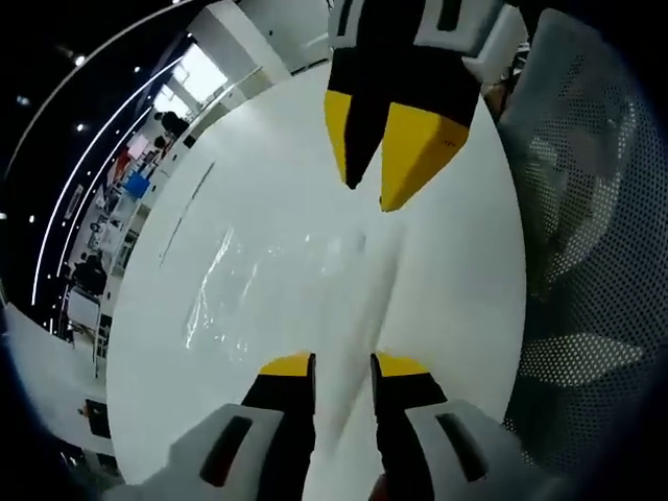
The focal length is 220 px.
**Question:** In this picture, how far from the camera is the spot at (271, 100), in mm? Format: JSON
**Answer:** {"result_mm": 548}

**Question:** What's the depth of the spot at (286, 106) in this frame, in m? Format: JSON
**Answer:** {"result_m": 0.444}

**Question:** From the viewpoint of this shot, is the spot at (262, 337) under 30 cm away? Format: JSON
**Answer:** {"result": true}

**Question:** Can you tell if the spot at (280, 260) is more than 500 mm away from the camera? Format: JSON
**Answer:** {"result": false}

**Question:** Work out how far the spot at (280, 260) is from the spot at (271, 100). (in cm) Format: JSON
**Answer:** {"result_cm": 60.3}

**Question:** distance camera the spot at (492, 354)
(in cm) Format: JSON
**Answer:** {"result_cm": 10.7}

